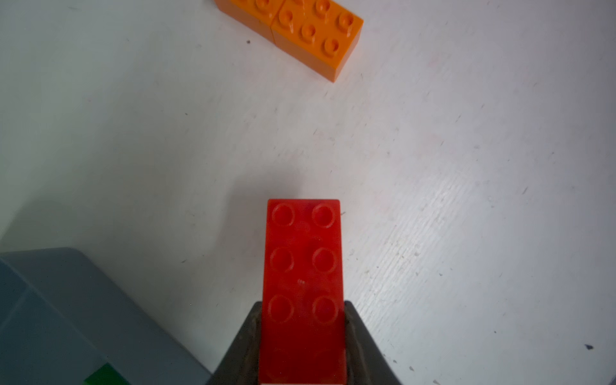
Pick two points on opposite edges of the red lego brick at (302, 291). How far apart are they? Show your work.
Real size: about 3.0 cm
Opposite edges: (263, 291), (342, 292)
Size in the image = sqrt((342 - 263)^2 + (292 - 291)^2) = 79 px
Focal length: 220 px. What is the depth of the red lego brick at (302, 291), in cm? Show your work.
Depth = focal length * real size / size in the image = 220 * 3.0 / 79 = 8.4 cm
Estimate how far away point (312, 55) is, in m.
0.14
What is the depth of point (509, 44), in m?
0.14
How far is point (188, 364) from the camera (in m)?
0.15
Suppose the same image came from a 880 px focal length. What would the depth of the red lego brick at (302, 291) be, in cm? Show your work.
Depth = focal length * real size / size in the image = 880 * 3.0 / 79 = 33.4 cm
